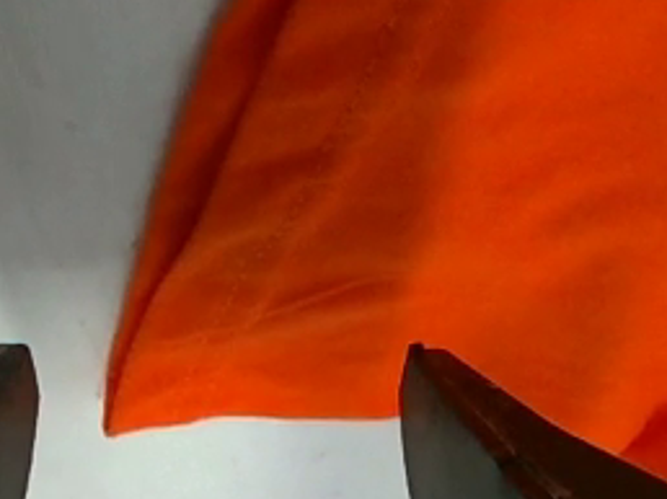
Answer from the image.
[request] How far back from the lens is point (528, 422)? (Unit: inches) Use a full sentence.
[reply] From the viewpoint of this photo, point (528, 422) is 4.4 inches away.
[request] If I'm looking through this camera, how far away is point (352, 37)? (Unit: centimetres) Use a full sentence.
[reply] Along the camera's viewing axis, point (352, 37) is 12.4 centimetres out.
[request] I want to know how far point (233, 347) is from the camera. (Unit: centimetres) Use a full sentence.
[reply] In camera coordinates, point (233, 347) has a depth of 18.0 centimetres.
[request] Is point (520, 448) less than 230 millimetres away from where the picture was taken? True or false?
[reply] true
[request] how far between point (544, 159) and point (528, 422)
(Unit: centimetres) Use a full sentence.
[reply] The distance of point (544, 159) from point (528, 422) is about 5.0 centimetres.
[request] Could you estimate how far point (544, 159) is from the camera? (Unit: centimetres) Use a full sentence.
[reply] Looking through the camera, point (544, 159) is about 14.8 centimetres away.
